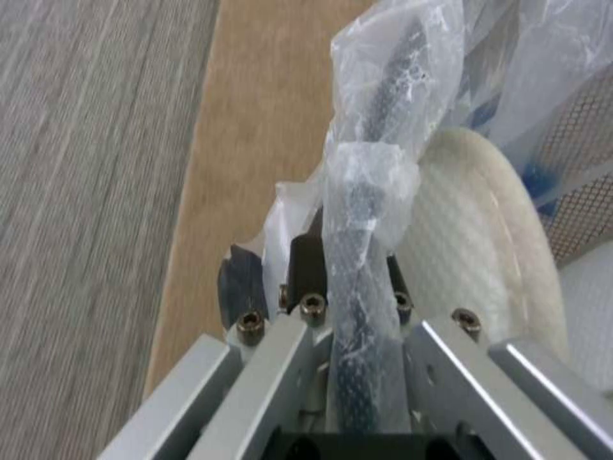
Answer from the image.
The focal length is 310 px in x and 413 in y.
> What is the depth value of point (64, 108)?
Approximately 44.2 centimeters.
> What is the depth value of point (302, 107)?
Approximately 49.8 centimeters.
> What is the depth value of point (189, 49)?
Approximately 51.1 centimeters.
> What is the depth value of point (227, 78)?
Approximately 49.7 centimeters.
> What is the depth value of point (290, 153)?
Approximately 46.5 centimeters.
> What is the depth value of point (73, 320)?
Approximately 35.9 centimeters.
